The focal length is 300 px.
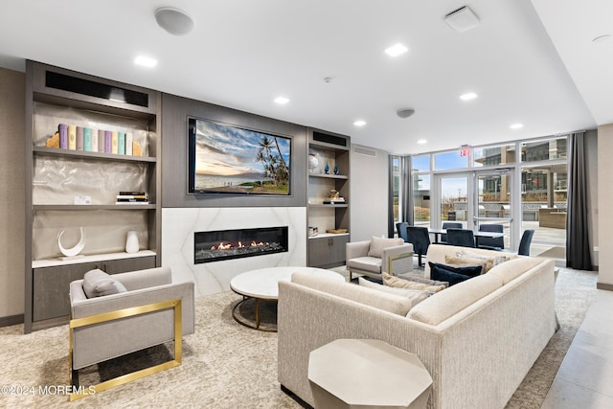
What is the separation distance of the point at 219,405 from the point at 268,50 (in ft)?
9.42

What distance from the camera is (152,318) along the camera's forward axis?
2301 mm

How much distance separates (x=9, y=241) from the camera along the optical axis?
10.5 feet

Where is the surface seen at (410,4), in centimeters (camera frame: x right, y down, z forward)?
(73, -141, 211)

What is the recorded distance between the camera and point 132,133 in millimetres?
3936

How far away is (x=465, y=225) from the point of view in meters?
7.75

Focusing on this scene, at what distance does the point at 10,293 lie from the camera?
3.20m

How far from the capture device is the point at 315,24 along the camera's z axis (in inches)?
93.8

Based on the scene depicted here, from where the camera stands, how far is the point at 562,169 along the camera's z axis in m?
6.24

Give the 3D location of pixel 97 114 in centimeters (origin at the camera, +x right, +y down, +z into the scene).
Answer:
(-256, -110, 367)

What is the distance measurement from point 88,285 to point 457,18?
343 centimetres

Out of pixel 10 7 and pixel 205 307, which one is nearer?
pixel 10 7

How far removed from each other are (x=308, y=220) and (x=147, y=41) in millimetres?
3868

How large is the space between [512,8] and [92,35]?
10.9ft

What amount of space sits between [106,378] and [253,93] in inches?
129

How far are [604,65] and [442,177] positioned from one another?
18.2 feet

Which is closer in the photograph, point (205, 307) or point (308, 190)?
point (205, 307)

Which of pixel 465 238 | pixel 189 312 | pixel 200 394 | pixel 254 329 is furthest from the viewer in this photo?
pixel 465 238

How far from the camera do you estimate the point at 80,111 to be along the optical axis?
11.7 ft

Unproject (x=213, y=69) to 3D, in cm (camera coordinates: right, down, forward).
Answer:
(-99, -144, 320)

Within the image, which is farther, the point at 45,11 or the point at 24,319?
the point at 24,319

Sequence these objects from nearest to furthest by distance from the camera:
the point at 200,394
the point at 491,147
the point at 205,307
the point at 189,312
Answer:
the point at 200,394
the point at 189,312
the point at 205,307
the point at 491,147

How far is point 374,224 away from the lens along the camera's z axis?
24.6 ft
